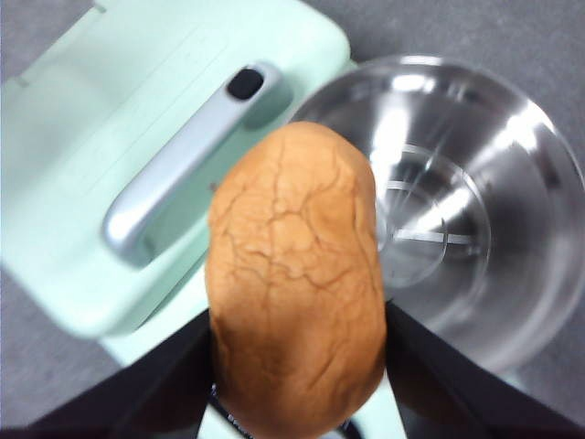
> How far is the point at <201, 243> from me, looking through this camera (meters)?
The depth is 0.264 meters.
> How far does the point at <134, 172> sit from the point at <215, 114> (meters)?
The distance is about 0.070 meters.
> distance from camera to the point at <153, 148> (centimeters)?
25.6 centimeters from the camera.
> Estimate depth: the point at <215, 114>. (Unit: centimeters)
Maybe 22.0 centimeters.
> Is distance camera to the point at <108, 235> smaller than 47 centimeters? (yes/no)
yes
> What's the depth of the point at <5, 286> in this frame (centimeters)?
Estimated at 33.4 centimeters.
